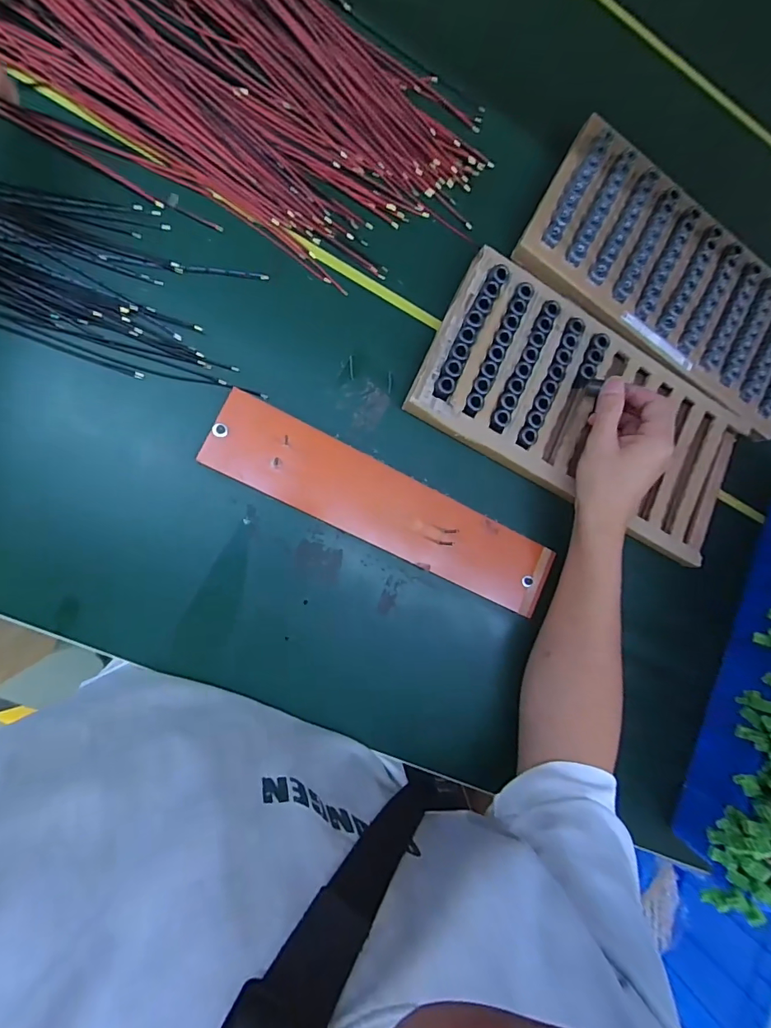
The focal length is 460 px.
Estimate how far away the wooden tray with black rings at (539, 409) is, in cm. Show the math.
Edge pixels: (440, 325), (722, 483)
Real span ≈ 32.2 cm
Span in the image = √((722 - 440)² + (483 - 325)²) = 323 px
Distance = focal length × real span / span in the image = 460 × 32.2 / 323 = 45.9 cm
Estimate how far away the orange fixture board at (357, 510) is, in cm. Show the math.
Edge pixels: (214, 422), (542, 587)
Real span ≈ 34.0 cm
Span in the image = √((542 - 214)² + (587 - 422)²) = 367 px
Distance = focal length × real span / span in the image = 460 × 34.0 / 367 = 42.6 cm
